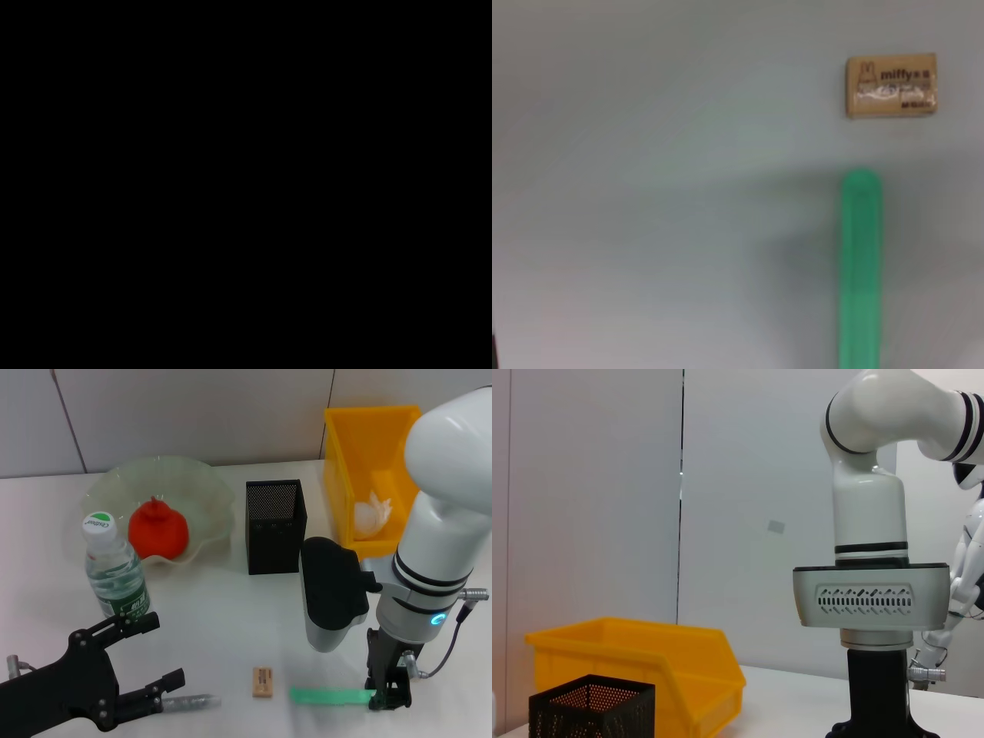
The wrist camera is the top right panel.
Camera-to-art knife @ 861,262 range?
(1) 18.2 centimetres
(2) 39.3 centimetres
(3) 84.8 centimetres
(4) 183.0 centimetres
1
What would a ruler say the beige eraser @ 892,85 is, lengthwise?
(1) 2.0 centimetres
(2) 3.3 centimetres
2
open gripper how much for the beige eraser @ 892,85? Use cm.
2.3 centimetres
